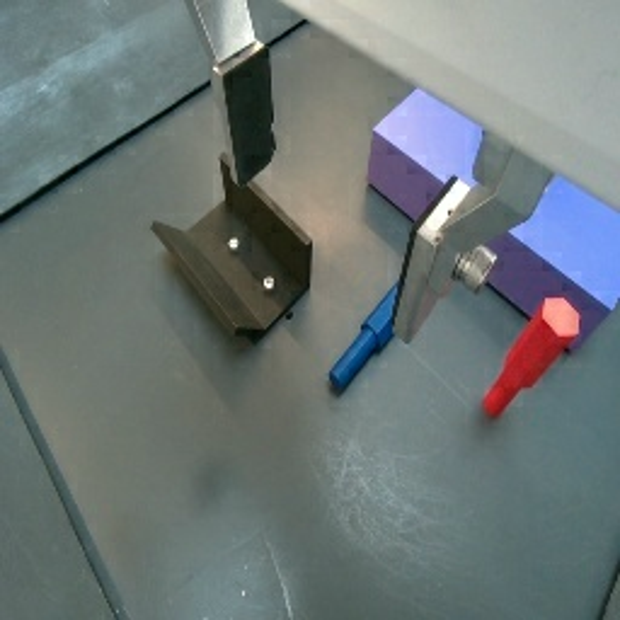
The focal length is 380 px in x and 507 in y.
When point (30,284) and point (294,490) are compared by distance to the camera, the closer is point (294,490).
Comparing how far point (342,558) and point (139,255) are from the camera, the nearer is point (342,558).
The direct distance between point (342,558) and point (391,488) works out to 52 millimetres.
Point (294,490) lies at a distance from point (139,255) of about 228 millimetres.
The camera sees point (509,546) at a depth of 260 millimetres.
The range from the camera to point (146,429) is 295 millimetres.
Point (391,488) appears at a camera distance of 277 millimetres.
